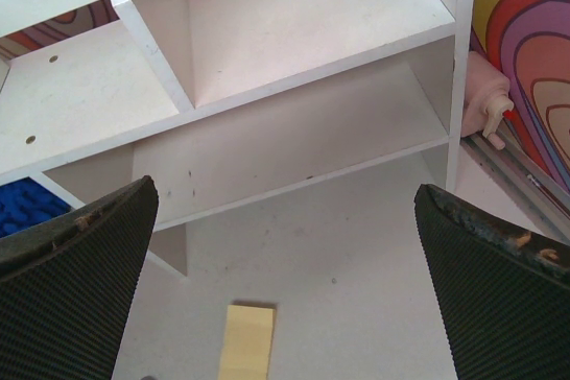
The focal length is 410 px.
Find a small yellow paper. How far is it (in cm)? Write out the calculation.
Pixel: (247, 335)
Opposite edges: (224, 344), (269, 350)
Apparent size = √((269 - 224)² + (350 - 344)²) = 45 px
Real size ≈ 4.8 cm
Distance from the camera = focal length · real size / apparent size = 410 · 4.8 / 45 = 43.7 cm
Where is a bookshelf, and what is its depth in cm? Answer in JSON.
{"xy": [310, 69], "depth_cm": 27.5}
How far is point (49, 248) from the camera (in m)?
0.085
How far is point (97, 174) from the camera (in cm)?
37.0
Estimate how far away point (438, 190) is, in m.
0.134
